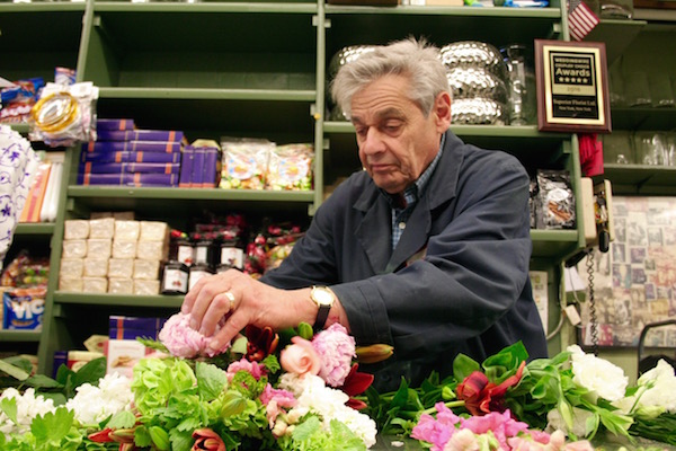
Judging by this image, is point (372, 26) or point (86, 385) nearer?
point (86, 385)

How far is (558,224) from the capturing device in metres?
2.09

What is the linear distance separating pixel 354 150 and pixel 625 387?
5.76 ft

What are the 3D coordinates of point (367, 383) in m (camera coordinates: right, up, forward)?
(0.04, -0.19, 0.64)

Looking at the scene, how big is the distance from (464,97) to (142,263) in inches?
56.0

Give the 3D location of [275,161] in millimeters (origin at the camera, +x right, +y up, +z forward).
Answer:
(-256, 261, 2201)

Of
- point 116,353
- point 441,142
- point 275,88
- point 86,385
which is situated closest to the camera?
point 86,385

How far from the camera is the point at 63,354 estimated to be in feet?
6.79

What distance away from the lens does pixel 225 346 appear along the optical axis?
2.11 ft

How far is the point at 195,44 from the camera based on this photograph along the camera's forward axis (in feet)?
8.54

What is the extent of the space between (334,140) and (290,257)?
945 millimetres

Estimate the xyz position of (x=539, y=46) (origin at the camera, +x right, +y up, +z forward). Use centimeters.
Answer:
(81, 72, 217)

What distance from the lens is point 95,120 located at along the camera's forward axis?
2.19 m

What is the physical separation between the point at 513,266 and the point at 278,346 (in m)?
0.46

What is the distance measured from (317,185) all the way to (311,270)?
30.5 inches

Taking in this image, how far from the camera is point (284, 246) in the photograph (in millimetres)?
2156

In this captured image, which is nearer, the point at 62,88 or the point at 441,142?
the point at 441,142

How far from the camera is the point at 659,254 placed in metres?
2.84

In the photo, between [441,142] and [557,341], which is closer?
[441,142]

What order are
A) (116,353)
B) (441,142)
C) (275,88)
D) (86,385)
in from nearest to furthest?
(86,385), (441,142), (116,353), (275,88)

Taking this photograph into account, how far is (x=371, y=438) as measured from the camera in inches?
20.2

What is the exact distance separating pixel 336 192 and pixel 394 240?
273 mm

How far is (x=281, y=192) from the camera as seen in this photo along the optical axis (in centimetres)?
210
